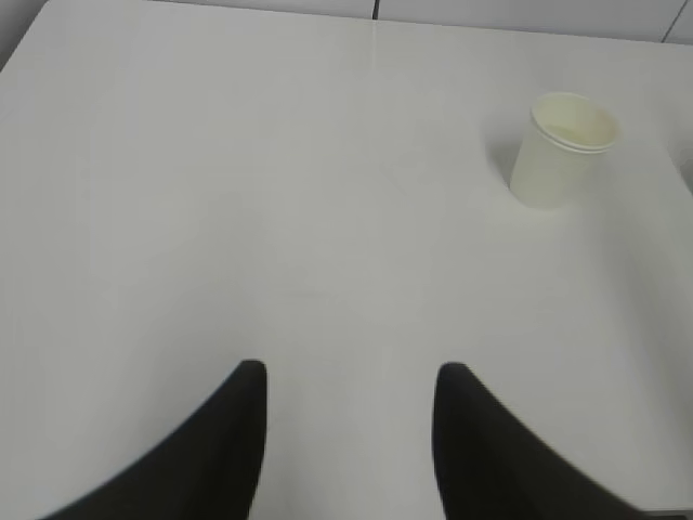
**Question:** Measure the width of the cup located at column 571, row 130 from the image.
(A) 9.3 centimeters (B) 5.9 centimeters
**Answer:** B

